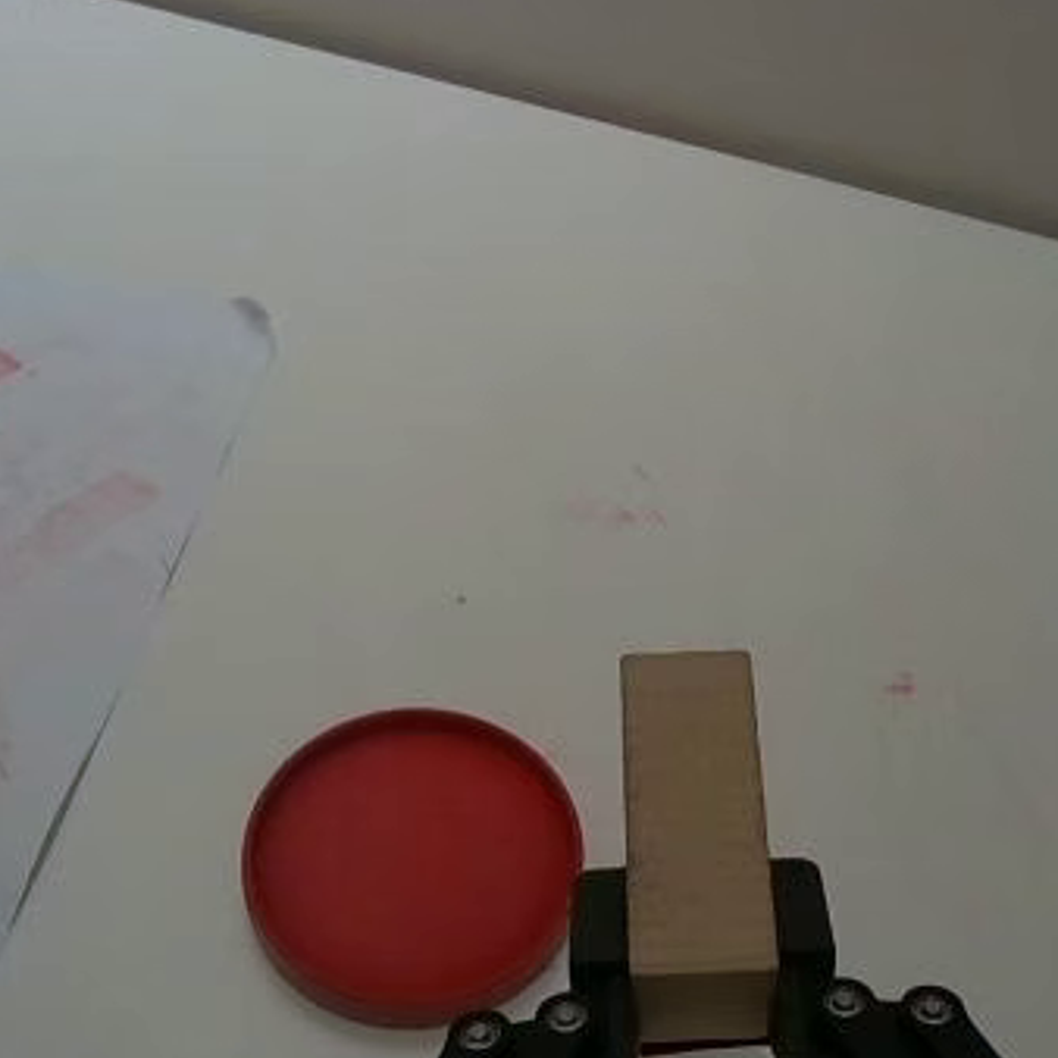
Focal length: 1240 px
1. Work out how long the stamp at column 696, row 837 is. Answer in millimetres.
I'd say 53 millimetres.
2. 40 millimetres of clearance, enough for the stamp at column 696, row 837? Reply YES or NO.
YES.
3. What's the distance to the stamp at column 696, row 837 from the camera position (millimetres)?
About 163 millimetres.
